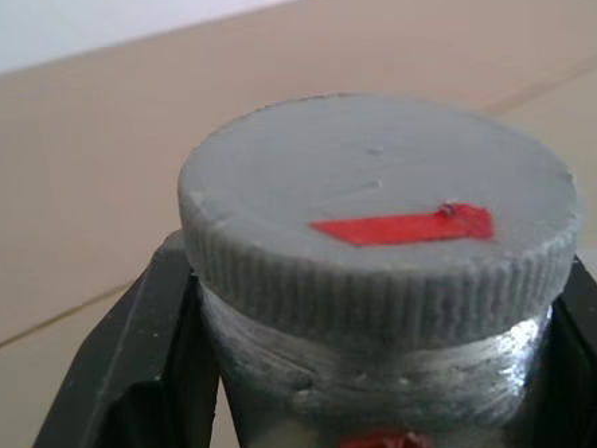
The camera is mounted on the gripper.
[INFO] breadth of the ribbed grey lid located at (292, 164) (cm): 4.4
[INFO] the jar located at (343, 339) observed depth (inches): 2.2
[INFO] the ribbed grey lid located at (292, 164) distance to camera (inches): 2.7
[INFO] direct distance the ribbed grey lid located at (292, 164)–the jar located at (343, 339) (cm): 2.3
